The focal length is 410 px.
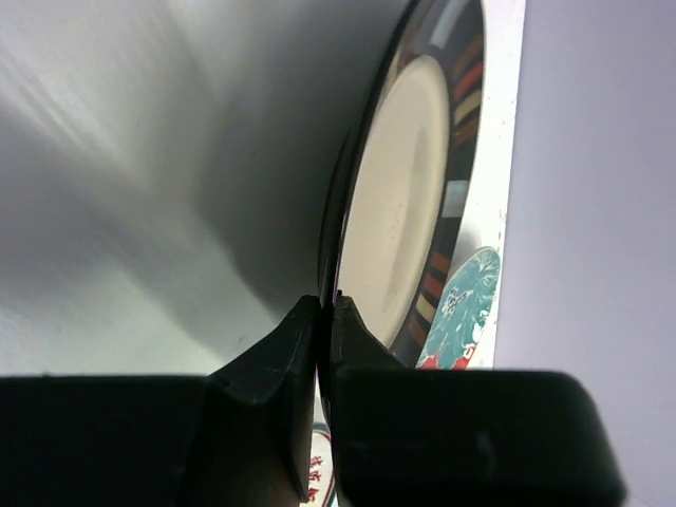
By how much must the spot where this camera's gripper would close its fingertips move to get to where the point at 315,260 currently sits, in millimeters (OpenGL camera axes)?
(-7, 16, -65)

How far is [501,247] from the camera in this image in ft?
1.598

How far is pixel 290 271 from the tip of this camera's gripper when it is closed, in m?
0.058

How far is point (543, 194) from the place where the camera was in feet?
1.391

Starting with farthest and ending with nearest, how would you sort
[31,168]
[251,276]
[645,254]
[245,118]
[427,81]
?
[645,254]
[427,81]
[251,276]
[245,118]
[31,168]

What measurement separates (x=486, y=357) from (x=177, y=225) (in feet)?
2.010

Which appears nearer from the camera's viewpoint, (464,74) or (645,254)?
(464,74)

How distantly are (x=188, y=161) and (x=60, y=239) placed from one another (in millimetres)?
46

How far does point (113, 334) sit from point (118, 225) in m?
0.040

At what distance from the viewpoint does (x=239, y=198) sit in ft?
0.533

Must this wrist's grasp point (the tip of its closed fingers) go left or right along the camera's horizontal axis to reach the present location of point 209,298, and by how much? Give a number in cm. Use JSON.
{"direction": "left", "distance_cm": 4.8}

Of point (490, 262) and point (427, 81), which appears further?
point (490, 262)

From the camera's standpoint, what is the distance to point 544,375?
0.034 metres

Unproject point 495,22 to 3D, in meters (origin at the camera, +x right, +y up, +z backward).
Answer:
(0.102, 0.156, -0.269)

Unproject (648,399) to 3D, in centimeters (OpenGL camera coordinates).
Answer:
(44.3, -20.3, -58.7)

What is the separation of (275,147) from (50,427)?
0.147m

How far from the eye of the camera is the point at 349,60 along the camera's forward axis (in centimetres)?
18.0

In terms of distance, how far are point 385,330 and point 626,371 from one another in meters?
0.483

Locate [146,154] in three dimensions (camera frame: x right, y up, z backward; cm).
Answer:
(-6.1, 3.3, -12.8)

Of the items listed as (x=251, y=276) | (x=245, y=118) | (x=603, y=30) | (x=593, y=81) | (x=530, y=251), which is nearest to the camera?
(x=245, y=118)

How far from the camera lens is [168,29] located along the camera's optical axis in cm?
12.0

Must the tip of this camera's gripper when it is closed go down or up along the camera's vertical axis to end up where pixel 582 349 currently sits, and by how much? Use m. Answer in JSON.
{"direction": "down", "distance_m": 0.114}

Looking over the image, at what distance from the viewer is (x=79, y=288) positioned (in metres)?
0.128

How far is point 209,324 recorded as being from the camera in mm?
175

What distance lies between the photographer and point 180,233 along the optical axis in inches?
5.82

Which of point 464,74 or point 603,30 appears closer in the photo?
point 464,74

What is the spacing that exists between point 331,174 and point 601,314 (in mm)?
465
